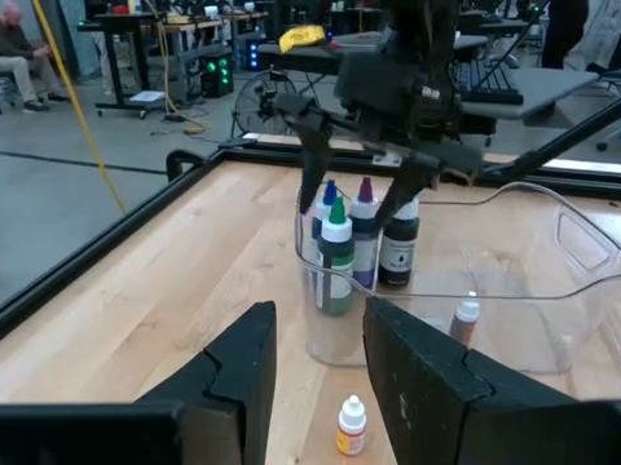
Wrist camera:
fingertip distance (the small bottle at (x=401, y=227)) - 12.8 inches
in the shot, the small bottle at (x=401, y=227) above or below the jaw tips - above
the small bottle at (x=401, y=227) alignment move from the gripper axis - 4.4 inches to the right, then 3.1 inches down
